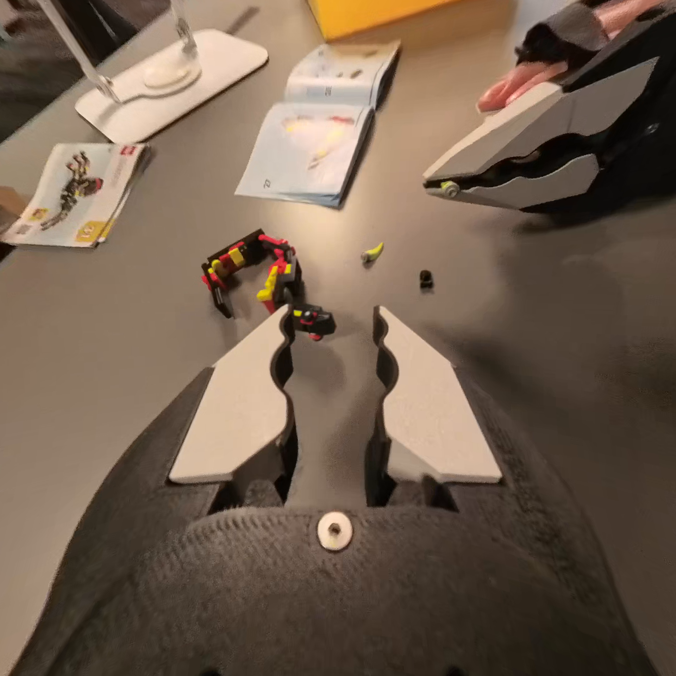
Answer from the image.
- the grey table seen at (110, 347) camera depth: 0.21 m.
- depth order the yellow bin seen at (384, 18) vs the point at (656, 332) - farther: The yellow bin seen at (384, 18).
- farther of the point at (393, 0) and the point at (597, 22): The point at (393, 0).
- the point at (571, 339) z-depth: 0.18 m.
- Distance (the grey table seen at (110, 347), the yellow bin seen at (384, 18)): 0.49 m.
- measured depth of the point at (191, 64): 0.37 m.
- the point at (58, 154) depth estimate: 0.30 m.
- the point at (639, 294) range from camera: 0.18 m.
